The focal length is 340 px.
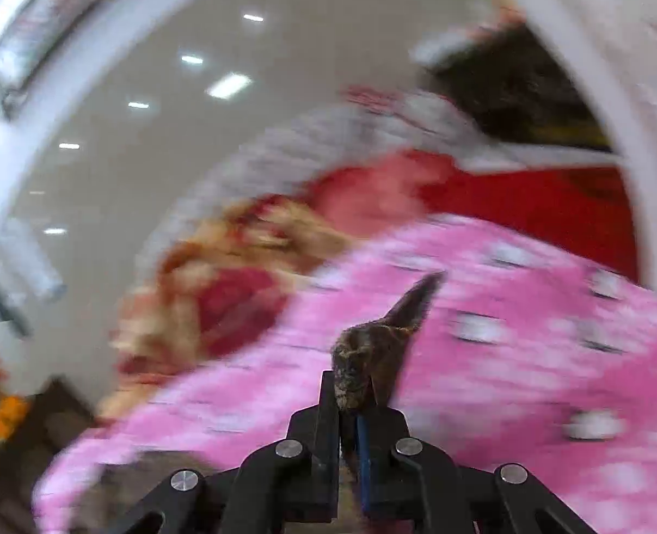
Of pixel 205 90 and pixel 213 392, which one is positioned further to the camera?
pixel 205 90

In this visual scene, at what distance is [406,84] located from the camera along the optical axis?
1.15 metres

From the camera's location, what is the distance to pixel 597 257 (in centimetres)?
27.4

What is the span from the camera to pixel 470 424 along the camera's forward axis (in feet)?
0.61

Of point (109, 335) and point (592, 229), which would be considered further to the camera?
point (109, 335)

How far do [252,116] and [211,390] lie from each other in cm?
102.4

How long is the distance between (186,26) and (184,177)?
64.3cm

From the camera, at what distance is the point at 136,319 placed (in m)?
0.77

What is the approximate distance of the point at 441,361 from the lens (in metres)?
0.25

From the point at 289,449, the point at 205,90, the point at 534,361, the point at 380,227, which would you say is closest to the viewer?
the point at 289,449

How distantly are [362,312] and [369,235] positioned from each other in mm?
408

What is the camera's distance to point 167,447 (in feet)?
1.28

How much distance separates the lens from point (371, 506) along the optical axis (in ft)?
0.19

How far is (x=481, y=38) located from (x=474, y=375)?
3.616 ft

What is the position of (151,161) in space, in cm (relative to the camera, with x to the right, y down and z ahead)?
(-70.4, -43.2, 115.7)

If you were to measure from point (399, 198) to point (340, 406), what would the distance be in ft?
2.27

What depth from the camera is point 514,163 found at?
75.2 cm

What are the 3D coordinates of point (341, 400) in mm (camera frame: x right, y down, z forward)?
(4, 40, 94)

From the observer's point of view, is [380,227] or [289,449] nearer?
[289,449]

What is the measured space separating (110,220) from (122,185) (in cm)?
16.4

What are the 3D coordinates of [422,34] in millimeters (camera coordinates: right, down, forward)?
(367, -958, 1085)

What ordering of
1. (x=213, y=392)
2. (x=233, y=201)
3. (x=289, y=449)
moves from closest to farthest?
(x=289, y=449)
(x=213, y=392)
(x=233, y=201)

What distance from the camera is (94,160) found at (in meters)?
1.12
